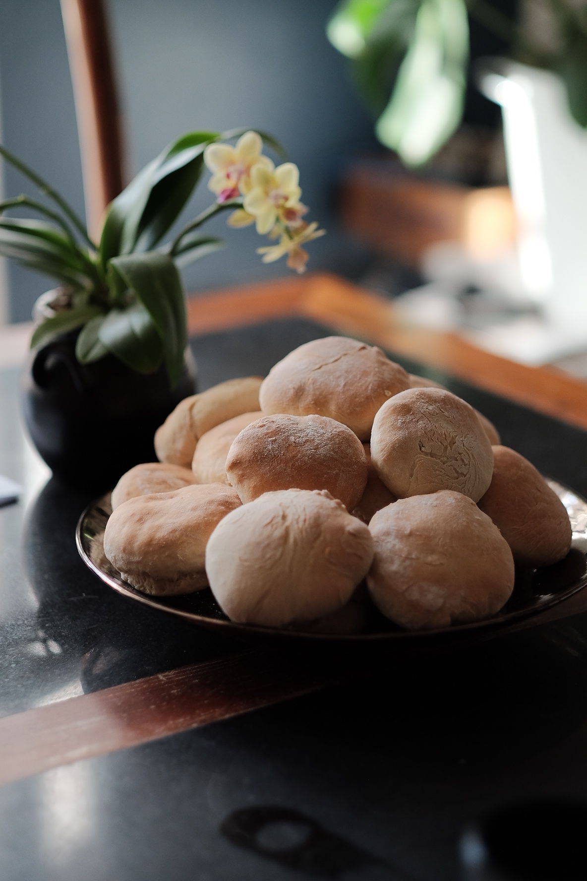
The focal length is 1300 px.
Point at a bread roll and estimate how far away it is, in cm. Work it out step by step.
Location: (287, 558)
Opposite edges: (209, 580), (370, 535)
Apparent span = √((370 - 209)² + (580 - 535)²) = 167 px
Actual span ≈ 7.7 cm
Depth = focal length × actual span / apparent span = 1300 × 7.7 / 167 = 59.9 cm
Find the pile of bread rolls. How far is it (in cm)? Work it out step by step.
Location: (332, 499)
Opposite edges: (114, 491), (565, 513)
Apparent span = √((565 - 114)² + (513 - 491)²) = 452 px
Actual span ≈ 22.5 cm
Depth = focal length × actual span / apparent span = 1300 × 22.5 / 452 = 64.7 cm
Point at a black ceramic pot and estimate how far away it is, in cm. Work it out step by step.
Location: (96, 411)
Opposite edges: (24, 408), (191, 394)
Apparent span = √((191 - 24)² + (408 - 394)²) = 168 px
Actual span ≈ 10.8 cm
Depth = focal length × actual span / apparent span = 1300 × 10.8 / 168 = 83.6 cm
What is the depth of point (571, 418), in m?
0.958
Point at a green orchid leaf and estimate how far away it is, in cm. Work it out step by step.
Location: (158, 302)
Opposite edges: (141, 255), (180, 376)
Apparent span = √((180 - 141)² + (376 - 255)²) = 127 px
Actual span ≈ 7.5 cm
Depth = focal length × actual span / apparent span = 1300 × 7.5 / 127 = 76.8 cm
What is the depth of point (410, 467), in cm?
64.6
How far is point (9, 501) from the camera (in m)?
0.837
